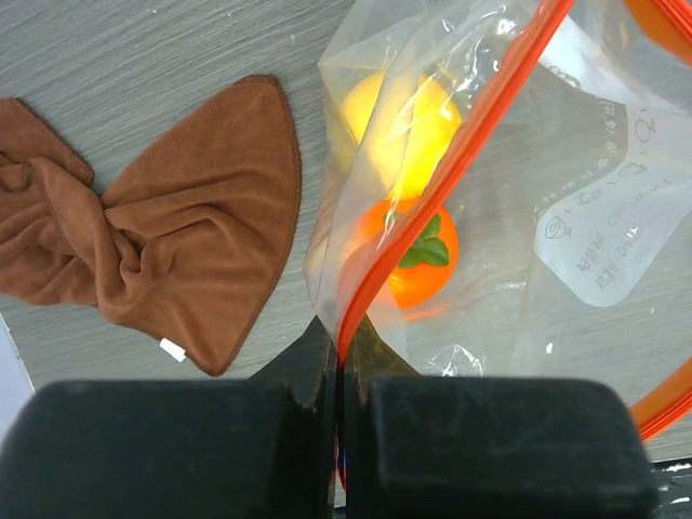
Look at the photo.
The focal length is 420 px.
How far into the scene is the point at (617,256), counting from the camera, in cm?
About 32.8 cm from the camera.

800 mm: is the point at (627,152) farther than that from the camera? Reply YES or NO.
NO

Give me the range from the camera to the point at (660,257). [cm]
About 31.3 cm from the camera.

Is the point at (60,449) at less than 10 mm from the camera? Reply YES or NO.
NO

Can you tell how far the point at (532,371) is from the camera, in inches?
Around 14.0 in.

